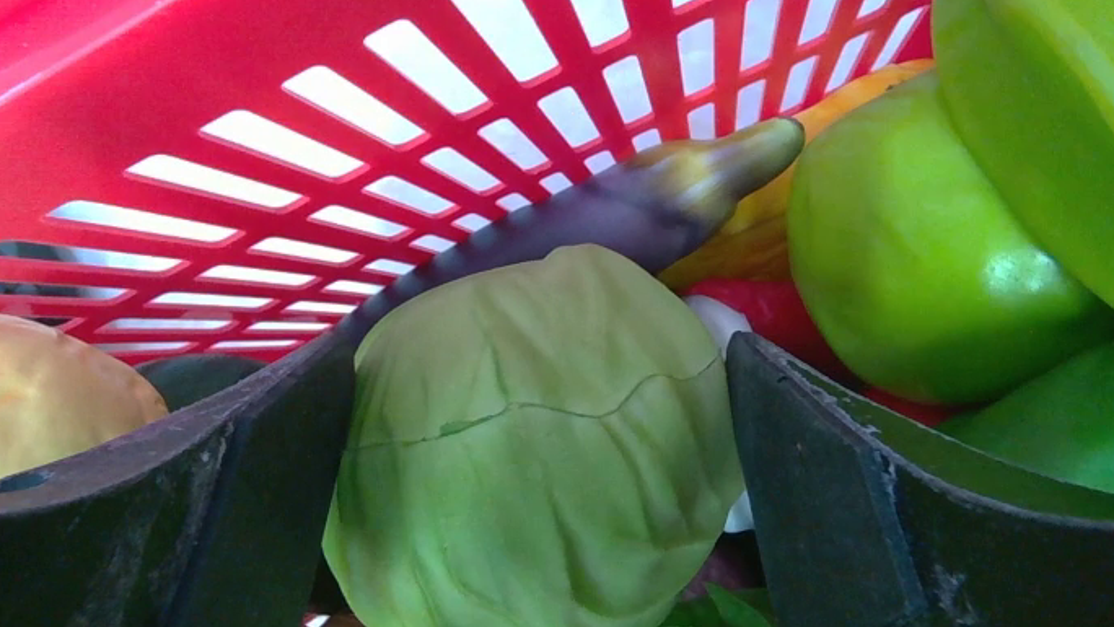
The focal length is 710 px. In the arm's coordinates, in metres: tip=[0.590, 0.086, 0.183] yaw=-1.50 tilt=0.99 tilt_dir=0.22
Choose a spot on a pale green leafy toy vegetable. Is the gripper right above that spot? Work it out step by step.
Pale green leafy toy vegetable: at (536, 489)
Where the gripper would land: (540, 344)
Error right in the picture ≈ 0.006 m
Error up in the picture ≈ -0.024 m
Picture right, in the arm's axes = (cos(yaw), sin(yaw)) = (cos(-1.50), sin(-1.50)) = (0.071, -0.997)
Picture up, in the arm's axes = (-sin(yaw), cos(yaw)) = (0.997, 0.071)
Move = error right × picture right + error up × picture up = 0.006 × (0.071, -0.997) + (-0.024) × (0.997, 0.071) = (-0.024, -0.008) m
Target = tip + move = (0.590, 0.086) + (-0.024, -0.008) = (0.566, 0.078) m
Length of the move = √((-0.024)² + (-0.008)²) = 0.025 m
Lined up (within 0.02 m)? 0.025 ≥ 0.02, so no
